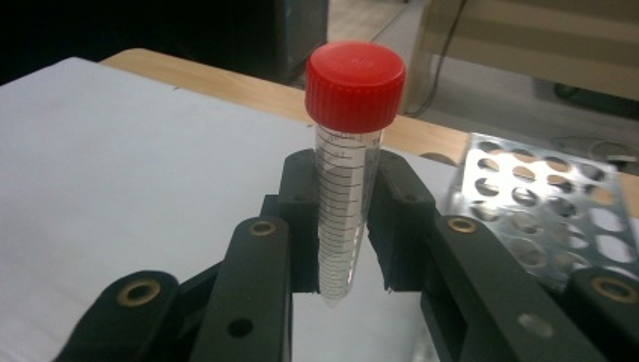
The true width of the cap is 1.9 cm.
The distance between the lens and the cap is 6.2 cm.
